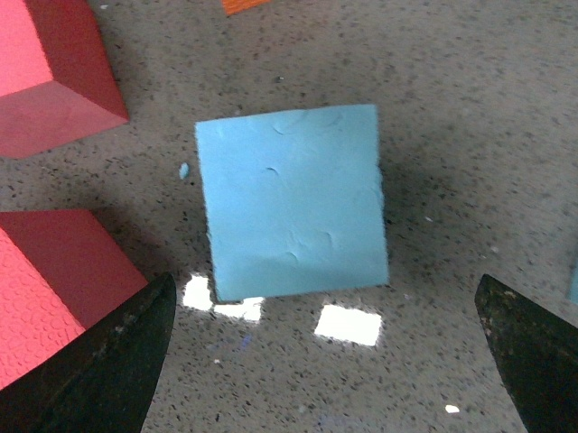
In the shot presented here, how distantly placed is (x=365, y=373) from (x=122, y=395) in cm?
13.1

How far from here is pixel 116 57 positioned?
0.17 m

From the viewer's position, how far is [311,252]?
114 millimetres

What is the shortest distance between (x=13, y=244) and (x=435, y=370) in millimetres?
186

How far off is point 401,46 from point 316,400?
0.588 ft

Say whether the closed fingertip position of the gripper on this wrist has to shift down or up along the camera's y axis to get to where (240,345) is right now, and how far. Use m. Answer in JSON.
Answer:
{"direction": "down", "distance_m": 0.039}

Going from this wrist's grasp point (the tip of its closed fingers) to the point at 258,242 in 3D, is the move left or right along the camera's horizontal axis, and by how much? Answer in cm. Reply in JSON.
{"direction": "left", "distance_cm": 1.8}

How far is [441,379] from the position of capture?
0.583ft

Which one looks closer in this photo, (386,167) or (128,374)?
(128,374)

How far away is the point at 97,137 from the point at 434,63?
0.550 feet

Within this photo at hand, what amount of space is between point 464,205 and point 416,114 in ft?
0.17

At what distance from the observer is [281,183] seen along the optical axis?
11.4 centimetres

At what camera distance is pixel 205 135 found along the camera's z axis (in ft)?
0.37

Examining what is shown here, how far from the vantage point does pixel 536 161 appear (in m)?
0.18

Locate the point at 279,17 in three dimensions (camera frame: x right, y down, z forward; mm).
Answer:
(-4, -99, 174)

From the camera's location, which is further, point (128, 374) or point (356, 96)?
point (356, 96)

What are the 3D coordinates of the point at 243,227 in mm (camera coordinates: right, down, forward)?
(-14, 2, 113)

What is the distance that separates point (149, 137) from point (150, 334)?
0.381 ft

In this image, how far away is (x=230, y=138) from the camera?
0.11 metres

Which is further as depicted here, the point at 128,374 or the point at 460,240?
the point at 460,240

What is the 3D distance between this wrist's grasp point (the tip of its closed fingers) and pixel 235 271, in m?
0.03

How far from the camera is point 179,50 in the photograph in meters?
0.17

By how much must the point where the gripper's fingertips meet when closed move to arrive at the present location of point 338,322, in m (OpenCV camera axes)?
(0.016, 0.028, 0.075)

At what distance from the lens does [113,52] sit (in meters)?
0.17

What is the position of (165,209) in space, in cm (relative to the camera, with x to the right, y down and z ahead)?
(-5.9, -0.6, 17.3)
